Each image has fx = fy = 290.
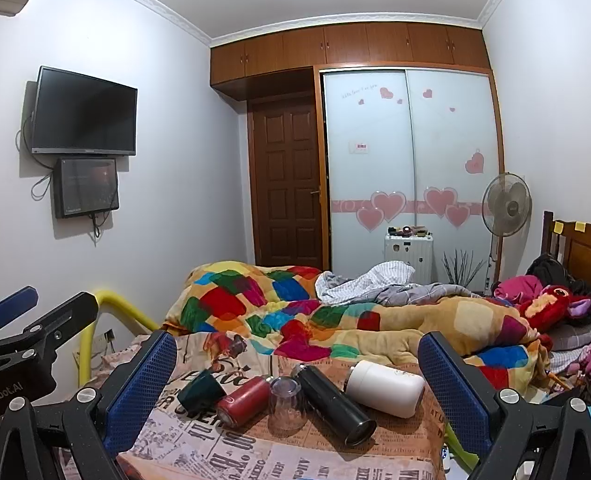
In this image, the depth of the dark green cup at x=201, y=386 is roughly 48cm.
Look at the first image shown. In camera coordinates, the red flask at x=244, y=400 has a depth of 45cm.
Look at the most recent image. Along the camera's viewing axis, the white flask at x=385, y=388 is 43cm out.
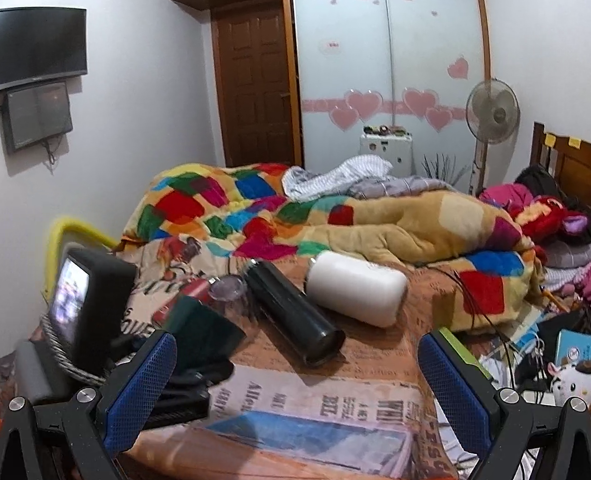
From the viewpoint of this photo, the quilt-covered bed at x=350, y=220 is 85cm away.
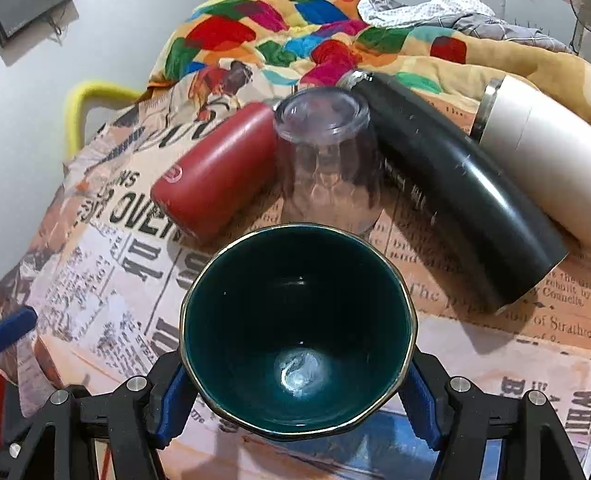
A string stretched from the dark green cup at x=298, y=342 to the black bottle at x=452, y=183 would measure 12cm.
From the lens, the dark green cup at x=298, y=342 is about 13cm away.
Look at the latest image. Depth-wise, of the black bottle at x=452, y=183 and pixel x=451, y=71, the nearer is the black bottle at x=452, y=183.
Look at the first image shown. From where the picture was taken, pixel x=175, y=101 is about 194cm away.
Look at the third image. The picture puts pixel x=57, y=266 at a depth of 30cm.
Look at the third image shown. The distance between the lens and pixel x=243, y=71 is 43cm.
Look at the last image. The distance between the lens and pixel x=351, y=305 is 12cm.
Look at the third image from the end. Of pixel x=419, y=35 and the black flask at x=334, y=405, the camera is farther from pixel x=419, y=35.
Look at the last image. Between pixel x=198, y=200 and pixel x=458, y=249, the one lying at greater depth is pixel x=198, y=200.
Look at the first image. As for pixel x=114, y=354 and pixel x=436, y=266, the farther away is pixel x=436, y=266.
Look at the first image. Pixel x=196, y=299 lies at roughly 104cm from the camera.
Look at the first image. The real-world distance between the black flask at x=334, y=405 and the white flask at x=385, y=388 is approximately 9cm.
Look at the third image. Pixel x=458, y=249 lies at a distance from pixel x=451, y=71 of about 48cm.
